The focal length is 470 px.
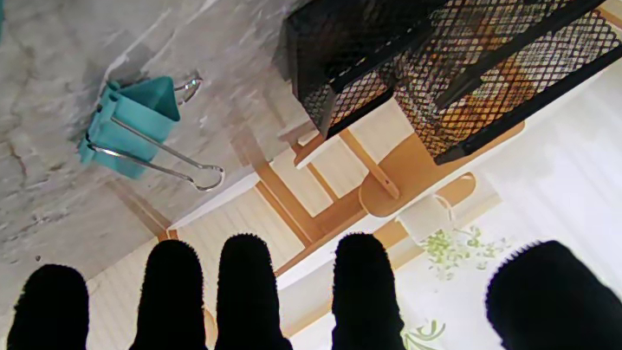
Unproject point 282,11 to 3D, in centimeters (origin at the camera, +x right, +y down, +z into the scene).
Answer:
(-1.3, -6.9, 21.0)

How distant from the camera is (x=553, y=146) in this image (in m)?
0.49

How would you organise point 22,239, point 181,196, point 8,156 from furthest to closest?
point 181,196 > point 22,239 > point 8,156

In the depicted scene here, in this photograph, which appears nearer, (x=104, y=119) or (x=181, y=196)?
(x=104, y=119)

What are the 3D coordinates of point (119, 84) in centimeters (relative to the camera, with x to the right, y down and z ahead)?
(-7.1, -3.4, 17.4)

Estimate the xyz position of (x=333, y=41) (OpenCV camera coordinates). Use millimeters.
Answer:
(9, -58, 216)

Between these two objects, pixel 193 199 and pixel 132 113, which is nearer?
pixel 132 113

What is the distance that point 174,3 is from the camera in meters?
0.15

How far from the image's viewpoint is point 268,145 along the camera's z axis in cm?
45.4

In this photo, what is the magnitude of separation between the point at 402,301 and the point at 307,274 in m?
0.10

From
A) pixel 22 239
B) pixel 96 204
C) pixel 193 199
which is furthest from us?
pixel 193 199

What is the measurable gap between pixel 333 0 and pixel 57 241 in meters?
0.23

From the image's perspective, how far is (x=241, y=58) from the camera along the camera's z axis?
0.23m

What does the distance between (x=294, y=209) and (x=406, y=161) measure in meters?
0.13

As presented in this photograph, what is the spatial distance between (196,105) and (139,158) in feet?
0.17

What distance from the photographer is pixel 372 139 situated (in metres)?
0.53

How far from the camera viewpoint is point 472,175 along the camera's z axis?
0.49 metres

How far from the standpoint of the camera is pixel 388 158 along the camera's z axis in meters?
0.52

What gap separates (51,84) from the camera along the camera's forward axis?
0.15 metres

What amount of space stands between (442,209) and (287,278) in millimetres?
177

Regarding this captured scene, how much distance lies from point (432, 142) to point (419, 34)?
0.09 metres

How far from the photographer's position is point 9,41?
4.69 inches
